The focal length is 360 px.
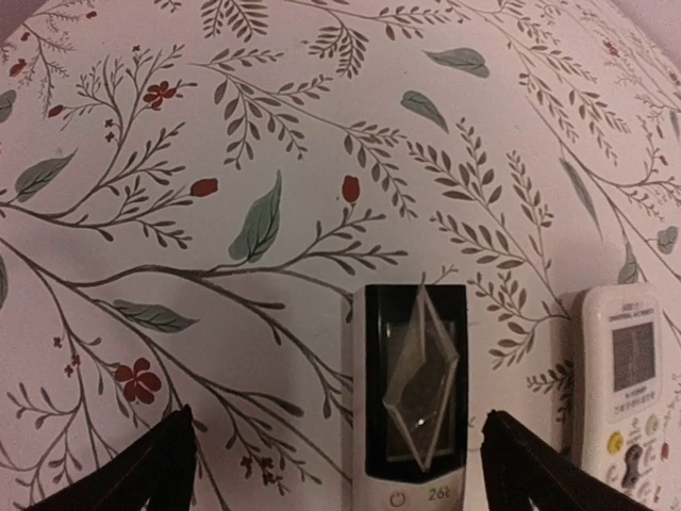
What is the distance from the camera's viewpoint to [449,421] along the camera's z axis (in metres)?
0.086

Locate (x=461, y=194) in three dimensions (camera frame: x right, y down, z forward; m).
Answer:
(0.046, -0.021, 0.128)

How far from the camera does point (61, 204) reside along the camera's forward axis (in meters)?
0.108

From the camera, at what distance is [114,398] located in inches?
3.83

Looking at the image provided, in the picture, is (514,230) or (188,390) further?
(514,230)

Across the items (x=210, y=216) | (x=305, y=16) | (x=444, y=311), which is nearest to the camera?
(x=444, y=311)

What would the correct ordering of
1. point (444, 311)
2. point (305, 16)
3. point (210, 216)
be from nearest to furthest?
point (444, 311) → point (210, 216) → point (305, 16)

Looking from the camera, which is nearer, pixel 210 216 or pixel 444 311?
pixel 444 311

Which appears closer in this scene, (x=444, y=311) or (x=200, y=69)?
(x=444, y=311)

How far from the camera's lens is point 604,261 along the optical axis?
132mm

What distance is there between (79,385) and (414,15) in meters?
0.209

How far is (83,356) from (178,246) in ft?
0.169

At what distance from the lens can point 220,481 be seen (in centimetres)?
9.6

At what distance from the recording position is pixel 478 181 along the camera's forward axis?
5.14 inches

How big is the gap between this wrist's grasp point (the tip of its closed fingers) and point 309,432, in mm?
15

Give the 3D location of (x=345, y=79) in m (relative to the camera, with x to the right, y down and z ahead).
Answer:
(0.003, -0.068, 0.133)

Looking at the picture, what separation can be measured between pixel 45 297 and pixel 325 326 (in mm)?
102

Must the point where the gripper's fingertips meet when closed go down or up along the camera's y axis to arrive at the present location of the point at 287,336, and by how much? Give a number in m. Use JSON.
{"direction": "up", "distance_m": 0.025}

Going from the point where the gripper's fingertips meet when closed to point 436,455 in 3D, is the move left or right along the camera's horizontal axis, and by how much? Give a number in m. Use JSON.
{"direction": "right", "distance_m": 0.026}

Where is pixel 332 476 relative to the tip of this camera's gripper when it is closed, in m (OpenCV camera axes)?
(-0.002, 0.021, 0.008)

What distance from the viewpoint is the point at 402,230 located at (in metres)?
0.122

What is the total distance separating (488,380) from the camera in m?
0.114

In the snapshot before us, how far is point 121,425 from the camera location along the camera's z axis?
96mm

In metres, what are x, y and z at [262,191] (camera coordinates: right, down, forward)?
(-0.025, -0.020, 0.119)

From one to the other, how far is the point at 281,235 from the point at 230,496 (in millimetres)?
88

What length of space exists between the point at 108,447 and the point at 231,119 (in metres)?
0.124

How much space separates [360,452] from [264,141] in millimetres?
105
